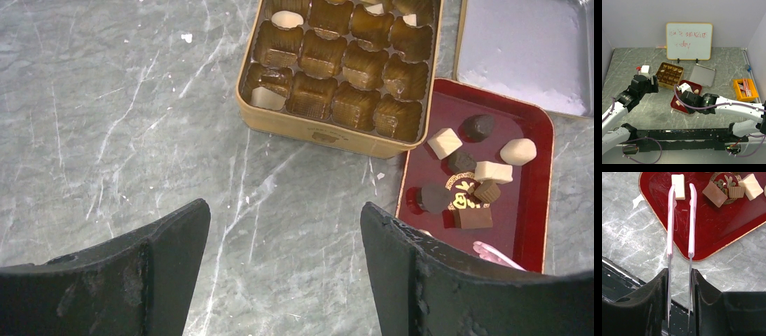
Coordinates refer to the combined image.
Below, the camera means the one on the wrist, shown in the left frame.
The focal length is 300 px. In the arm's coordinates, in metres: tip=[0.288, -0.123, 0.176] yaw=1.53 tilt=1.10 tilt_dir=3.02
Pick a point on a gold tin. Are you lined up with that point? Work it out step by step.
Gold tin: pixel (308, 129)
Spot straight below the gripper: (264, 219)
Error right in the image ≈ 0.037 m
Error up in the image ≈ 0.084 m
Image right, in the arm's axes = (cos(yaw), sin(yaw)) = (cos(1.53), sin(1.53)) = (0.041, 0.999)
Image up, in the arm's axes = (-sin(yaw), cos(yaw)) = (-0.999, 0.041)
Move = error right × image right + error up × image up = 0.037 × (0.041, 0.999) + 0.084 × (-0.999, 0.041) = (-0.082, 0.040) m
Target = tip + move = (0.288, -0.123) + (-0.082, 0.040) = (0.206, -0.083) m
Distance to move = √((-0.082)² + 0.040²) = 0.091 m
Lined up (within 0.02 m)? 0.091 ≥ 0.02, so no
